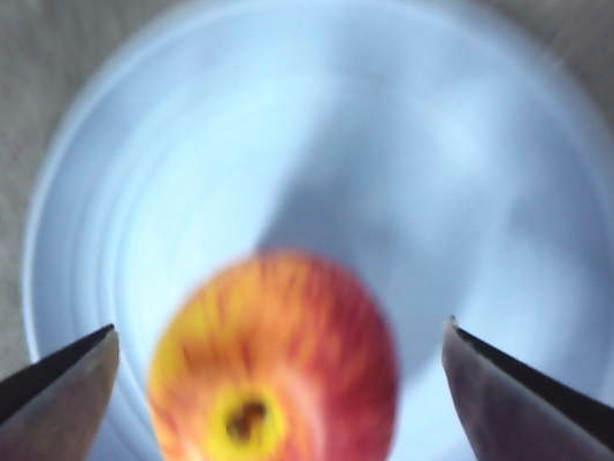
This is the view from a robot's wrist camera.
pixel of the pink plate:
can't see any pink plate
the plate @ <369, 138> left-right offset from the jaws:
right: 3cm
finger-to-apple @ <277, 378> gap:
1cm
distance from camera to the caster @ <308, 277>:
not visible
